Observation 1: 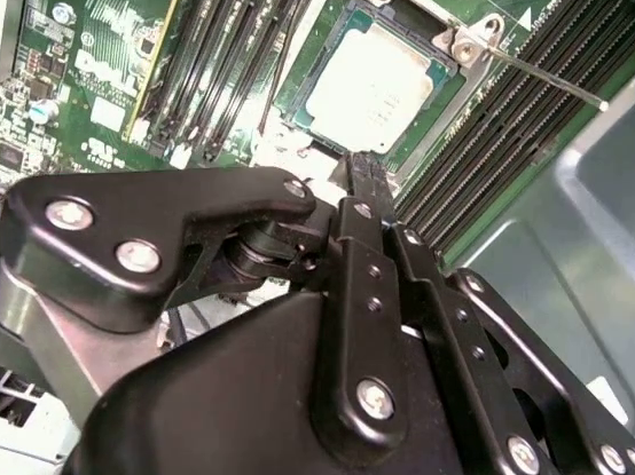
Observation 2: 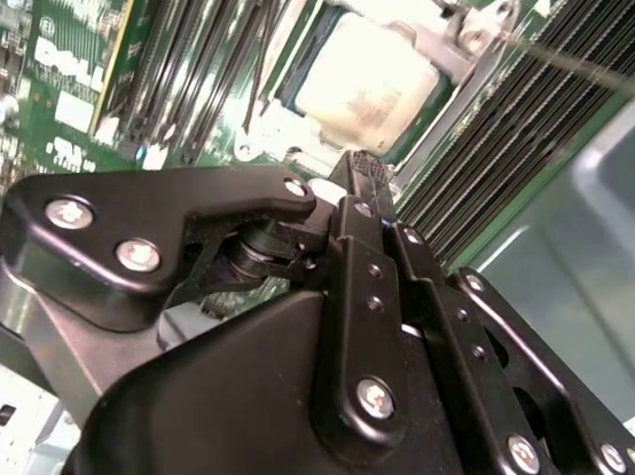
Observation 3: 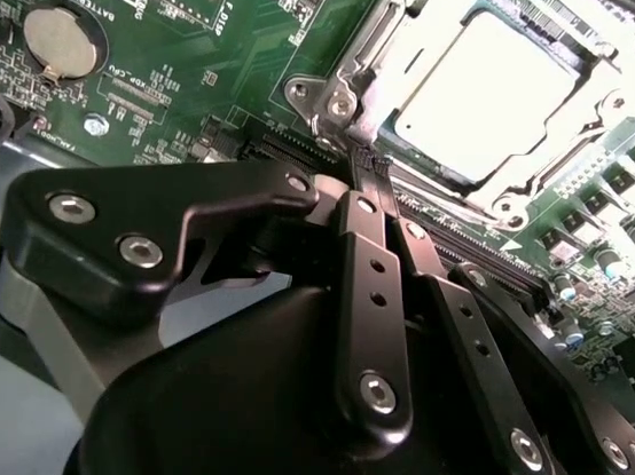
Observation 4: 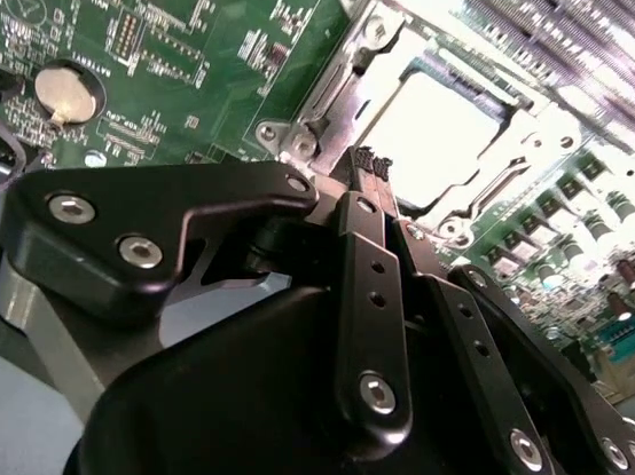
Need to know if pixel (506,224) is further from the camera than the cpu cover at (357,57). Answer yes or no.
Yes.
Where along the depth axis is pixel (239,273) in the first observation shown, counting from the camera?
113 millimetres.
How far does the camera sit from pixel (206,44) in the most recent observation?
149 millimetres.
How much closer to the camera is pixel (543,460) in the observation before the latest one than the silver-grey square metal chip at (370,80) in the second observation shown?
93 millimetres.
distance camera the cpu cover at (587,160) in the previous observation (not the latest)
153 millimetres.
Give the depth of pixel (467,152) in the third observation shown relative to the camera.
145 millimetres.
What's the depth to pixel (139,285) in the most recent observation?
69 millimetres.
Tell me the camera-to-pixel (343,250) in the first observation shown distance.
103 millimetres.
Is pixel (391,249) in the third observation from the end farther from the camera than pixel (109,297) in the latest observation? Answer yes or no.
Yes.
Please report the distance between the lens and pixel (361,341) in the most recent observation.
75 millimetres.
